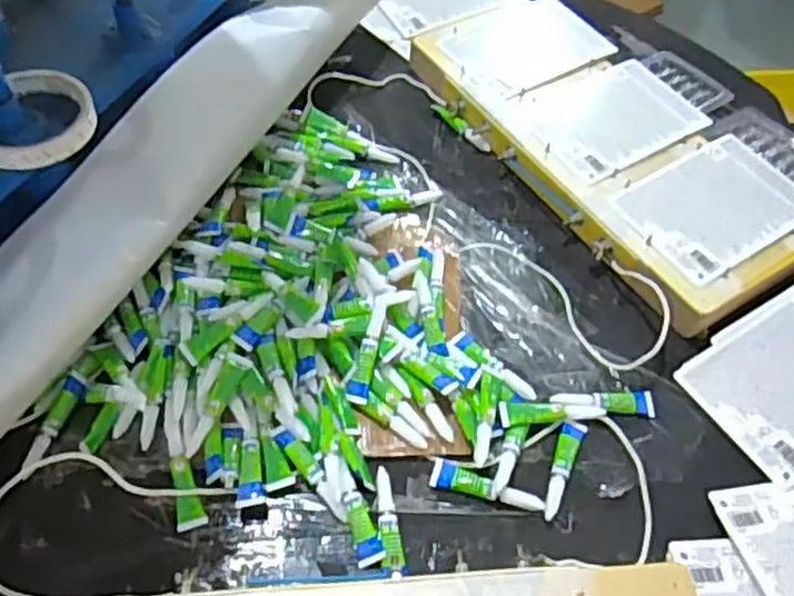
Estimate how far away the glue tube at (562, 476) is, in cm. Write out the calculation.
Edge pixels: (579, 422), (545, 520)
True size ≈ 7.7 cm
Size in the image = √((579 - 545)² + (520 - 422)²) = 104 px
Focal length ≈ 740 px
Depth = focal length · true size / size in the image = 740 · 7.7 / 104 = 54.8 cm
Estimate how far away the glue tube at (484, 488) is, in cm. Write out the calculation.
Edge pixels: (429, 476), (545, 504)
True size ≈ 8.7 cm
Size in the image = √((545 - 429)² + (504 - 476)²) = 119 px
Depth = focal length · true size / size in the image = 740 · 8.7 / 119 = 54.1 cm
